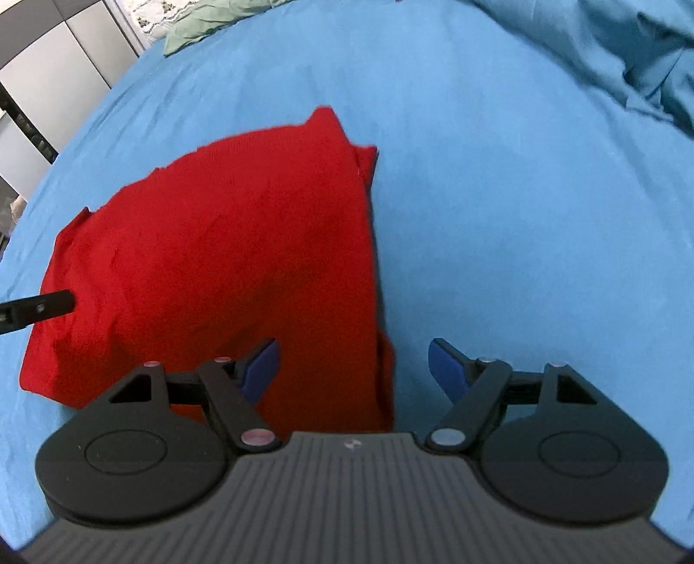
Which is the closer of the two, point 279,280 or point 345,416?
Point 345,416.

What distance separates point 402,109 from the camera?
About 10.8 inches.

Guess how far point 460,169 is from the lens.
About 8.5 inches.

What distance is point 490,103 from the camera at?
About 9.6 inches.

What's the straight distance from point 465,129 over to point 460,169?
About 2.0 inches.

